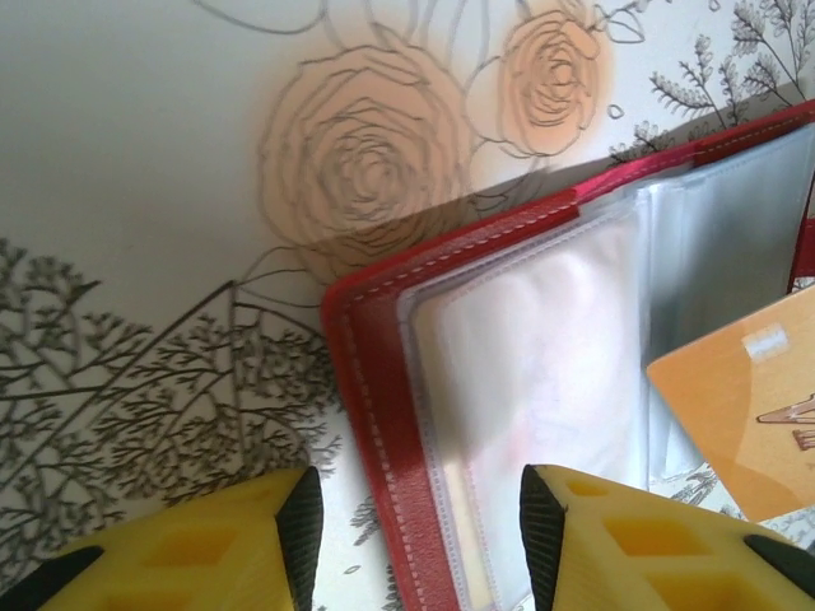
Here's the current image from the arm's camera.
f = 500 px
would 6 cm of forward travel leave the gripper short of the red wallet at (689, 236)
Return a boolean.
False
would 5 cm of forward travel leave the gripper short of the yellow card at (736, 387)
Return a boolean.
False
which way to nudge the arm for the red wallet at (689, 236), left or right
I'd say right.
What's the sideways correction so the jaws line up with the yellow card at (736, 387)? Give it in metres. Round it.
Just about 0.08 m right.
